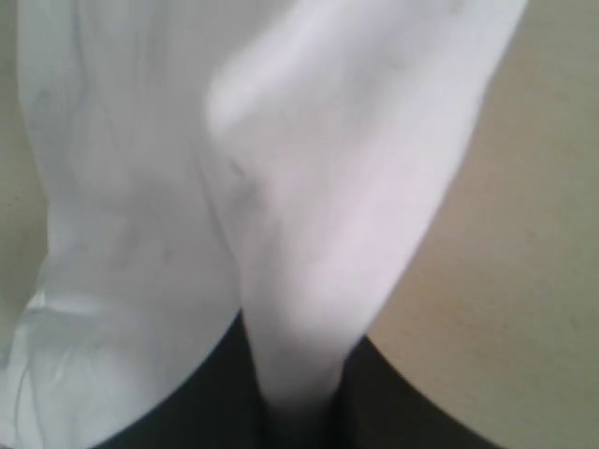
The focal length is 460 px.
Depth reading at point (409, 354)? Approximately 150 mm.
Guess how far point (450, 275) is from the lens. Approximately 141 mm.
the depth at point (493, 308)? Approximately 135 mm.
Give the depth of point (562, 357) relative to the camera. Approximately 125 mm.
How far away does point (520, 85) sit from the point where this was shot? Approximately 126 mm.
Point (466, 364) is how far from the camera? Approximately 140 mm.
I need the actual distance from point (520, 85) to point (466, 364), not the on-screen one. Approximately 82 mm.
